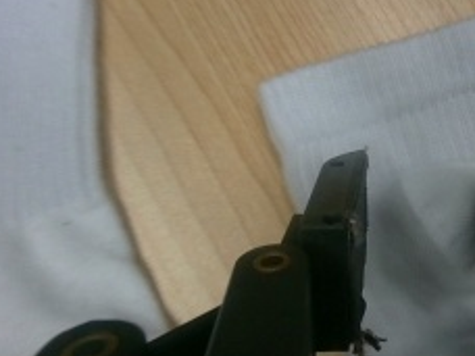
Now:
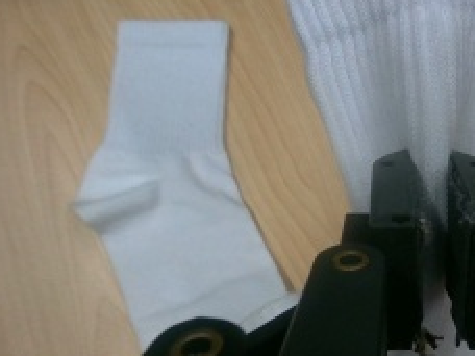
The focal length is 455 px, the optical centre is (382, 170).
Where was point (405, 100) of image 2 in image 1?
moved
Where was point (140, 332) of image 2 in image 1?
out of view
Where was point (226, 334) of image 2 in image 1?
on the gripper
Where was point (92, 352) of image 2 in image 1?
out of view
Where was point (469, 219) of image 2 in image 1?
on the gripper
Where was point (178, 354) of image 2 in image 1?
on the gripper
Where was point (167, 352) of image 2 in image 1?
on the gripper
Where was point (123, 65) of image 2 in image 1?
out of view
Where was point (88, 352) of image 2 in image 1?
out of view
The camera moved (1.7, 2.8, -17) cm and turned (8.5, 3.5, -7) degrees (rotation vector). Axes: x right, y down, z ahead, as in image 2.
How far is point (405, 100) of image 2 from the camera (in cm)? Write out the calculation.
Same point in image 1: it moved, so can't triangulate
Estimated depth ≈ 11.6 cm
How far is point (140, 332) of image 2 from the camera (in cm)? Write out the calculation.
Same point in image 1: out of view, so can't triangulate
Estimated depth ≈ 24.4 cm
